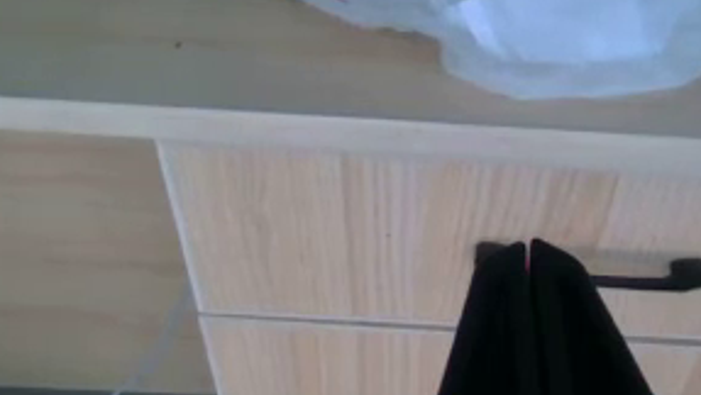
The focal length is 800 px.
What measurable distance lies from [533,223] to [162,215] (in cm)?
75.8

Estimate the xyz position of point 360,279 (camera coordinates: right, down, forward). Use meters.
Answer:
(0.008, 0.047, 0.455)

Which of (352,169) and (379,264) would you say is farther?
(379,264)

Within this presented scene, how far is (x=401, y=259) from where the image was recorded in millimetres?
441

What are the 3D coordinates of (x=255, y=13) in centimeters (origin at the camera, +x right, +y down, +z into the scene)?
(-4.6, -9.4, 45.4)

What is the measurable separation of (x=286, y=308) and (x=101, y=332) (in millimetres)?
870

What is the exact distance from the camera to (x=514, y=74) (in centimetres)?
37.8

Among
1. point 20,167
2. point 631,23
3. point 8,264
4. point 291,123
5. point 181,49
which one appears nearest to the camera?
point 631,23

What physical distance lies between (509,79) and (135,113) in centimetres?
17.1

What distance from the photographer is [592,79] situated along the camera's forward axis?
376mm

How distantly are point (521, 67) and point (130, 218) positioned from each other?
0.82m

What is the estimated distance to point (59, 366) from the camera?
1.34 meters

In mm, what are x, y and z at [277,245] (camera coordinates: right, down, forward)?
(-36, 27, 445)

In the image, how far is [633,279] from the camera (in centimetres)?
41.1

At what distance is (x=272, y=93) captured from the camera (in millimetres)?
397

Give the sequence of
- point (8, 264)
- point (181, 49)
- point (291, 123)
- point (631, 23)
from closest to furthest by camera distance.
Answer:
point (631, 23), point (291, 123), point (181, 49), point (8, 264)

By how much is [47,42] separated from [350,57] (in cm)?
14.6

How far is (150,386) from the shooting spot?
1.36 meters

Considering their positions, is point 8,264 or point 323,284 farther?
point 8,264

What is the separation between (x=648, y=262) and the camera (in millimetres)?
422

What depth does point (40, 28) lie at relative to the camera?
445 mm

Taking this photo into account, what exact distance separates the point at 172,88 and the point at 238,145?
3.8 cm

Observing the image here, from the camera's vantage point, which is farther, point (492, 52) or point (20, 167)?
point (20, 167)
